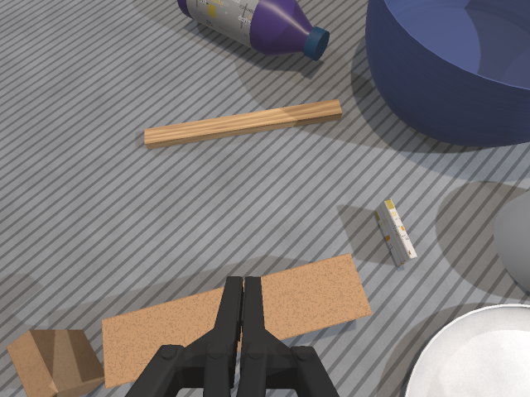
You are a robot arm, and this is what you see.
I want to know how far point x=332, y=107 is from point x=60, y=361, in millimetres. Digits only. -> 313
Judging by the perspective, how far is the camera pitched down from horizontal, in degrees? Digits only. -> 68
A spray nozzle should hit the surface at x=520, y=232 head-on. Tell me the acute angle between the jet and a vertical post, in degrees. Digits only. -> 90
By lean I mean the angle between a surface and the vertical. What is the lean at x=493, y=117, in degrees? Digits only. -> 4
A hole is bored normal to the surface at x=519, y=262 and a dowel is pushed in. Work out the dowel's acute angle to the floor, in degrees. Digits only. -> 0
